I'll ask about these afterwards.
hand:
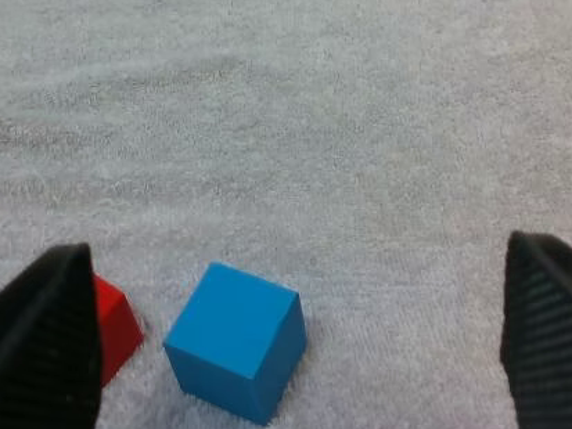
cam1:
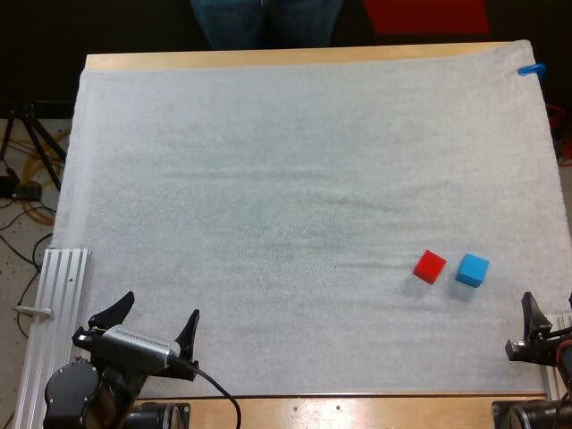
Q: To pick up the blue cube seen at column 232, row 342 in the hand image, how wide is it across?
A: Around 0.051 m.
